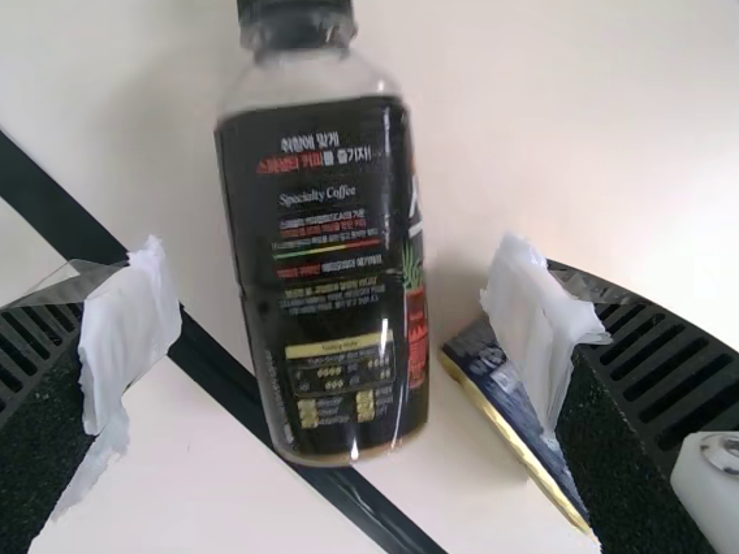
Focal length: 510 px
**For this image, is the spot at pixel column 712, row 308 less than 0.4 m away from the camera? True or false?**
True.

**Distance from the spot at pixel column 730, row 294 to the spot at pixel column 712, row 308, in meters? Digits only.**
0.014

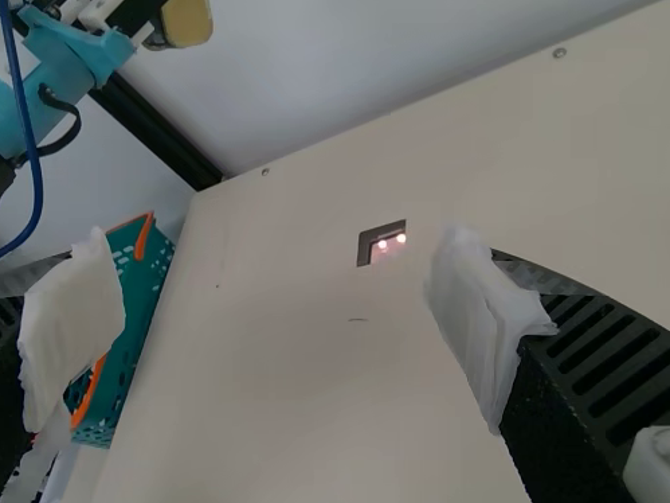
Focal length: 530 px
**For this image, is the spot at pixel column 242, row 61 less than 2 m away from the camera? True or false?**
True.

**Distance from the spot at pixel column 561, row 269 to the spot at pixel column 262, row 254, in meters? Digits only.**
0.387

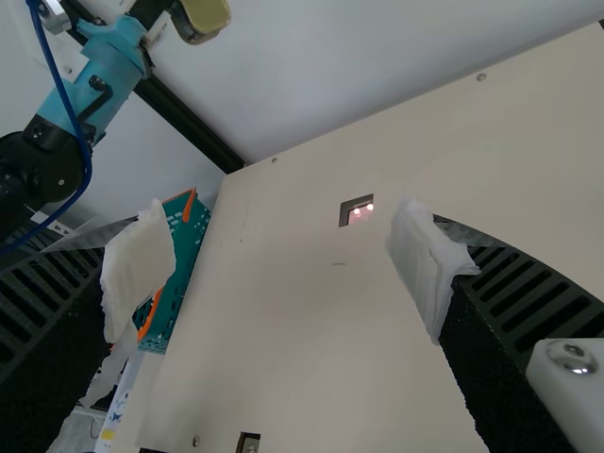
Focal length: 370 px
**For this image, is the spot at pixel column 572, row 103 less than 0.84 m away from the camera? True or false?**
True.

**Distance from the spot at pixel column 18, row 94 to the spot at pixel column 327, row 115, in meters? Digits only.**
0.729

